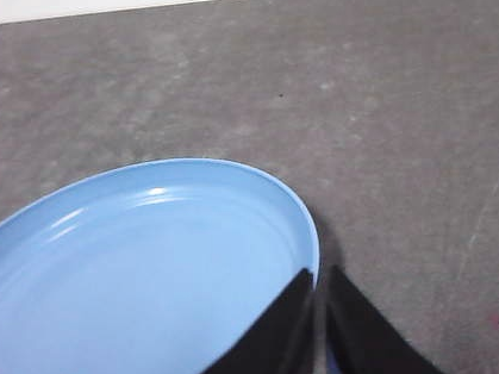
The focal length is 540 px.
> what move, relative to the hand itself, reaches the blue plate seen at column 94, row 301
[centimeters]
11.9 to the left / 10.3 down / 13.5 forward
